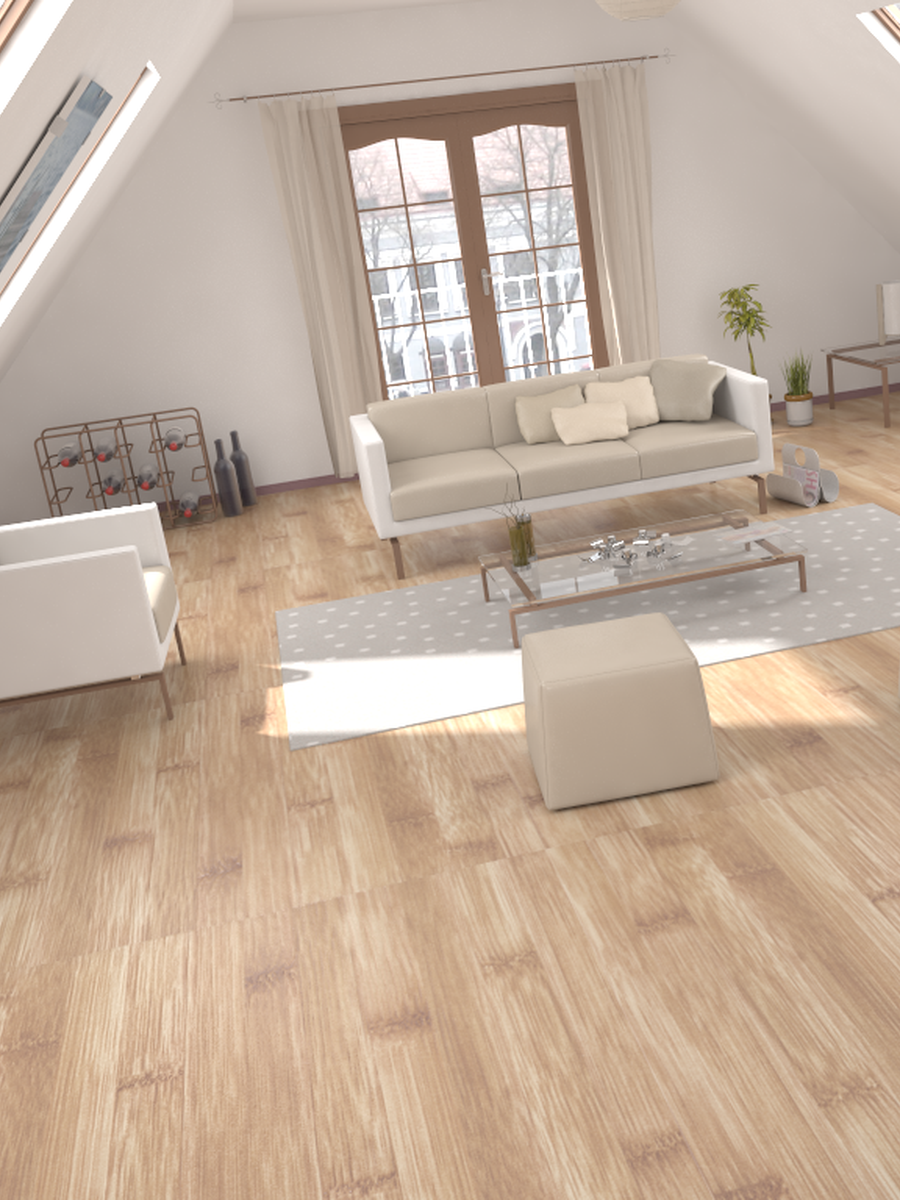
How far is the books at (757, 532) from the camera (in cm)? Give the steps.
Edges: (724, 541), (782, 524)
Physical size ≈ 24.3 cm
Size in the image = √((782 - 724)² + (541 - 524)²) = 60 px
Focal length ≈ 1390 px
Distance from the camera = focal length · physical size / size in the image = 1390 · 24.3 / 60 = 563.0 cm
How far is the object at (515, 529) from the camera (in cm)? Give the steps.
Edges: (507, 493), (530, 563)
Physical size ≈ 29.0 cm
Size in the image = √((530 - 507)² + (563 - 493)²) = 74 px
Distance from the camera = focal length · physical size / size in the image = 1390 · 29.0 / 74 = 544.7 cm
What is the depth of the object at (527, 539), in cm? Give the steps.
Edges: (522, 515), (527, 563)
Physical size ≈ 19.2 cm
Size in the image = √((527 - 522)² + (563 - 515)²) = 48 px
Distance from the camera = focal length · physical size / size in the image = 1390 · 19.2 / 48 = 556.0 cm
